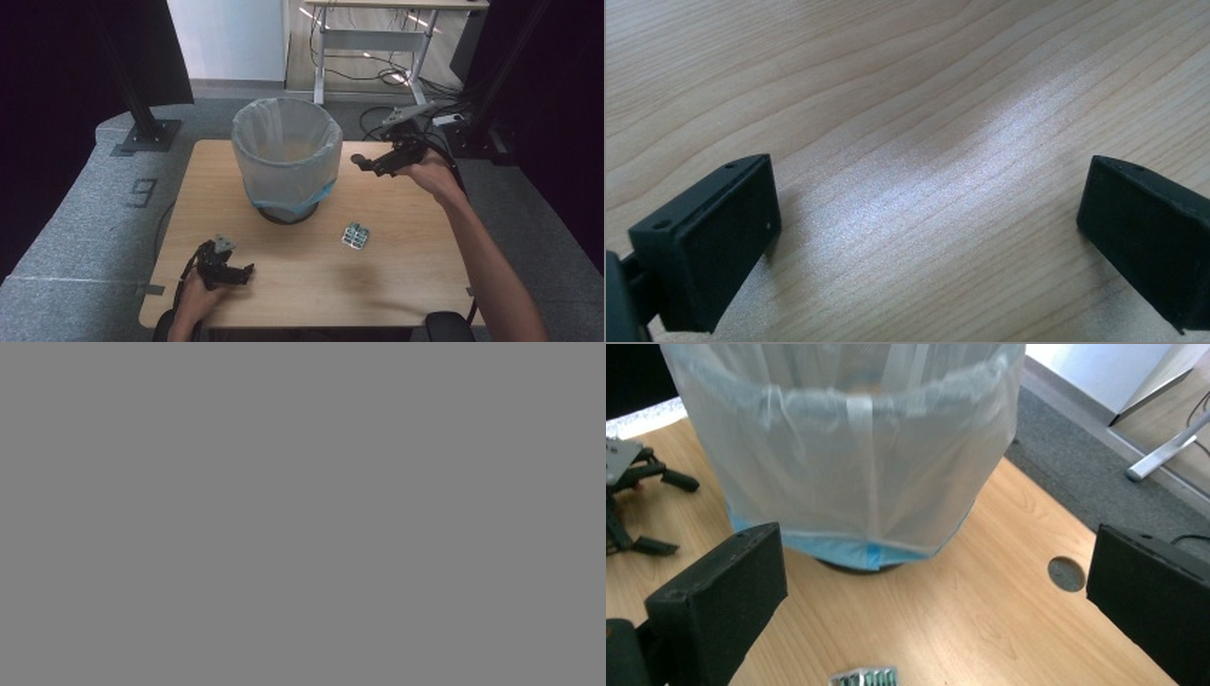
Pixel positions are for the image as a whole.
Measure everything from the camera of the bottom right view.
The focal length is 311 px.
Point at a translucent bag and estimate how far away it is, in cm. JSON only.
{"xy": [854, 451], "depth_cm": 15.3}
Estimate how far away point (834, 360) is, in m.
0.324
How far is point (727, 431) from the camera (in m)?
0.162
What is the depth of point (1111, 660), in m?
0.344
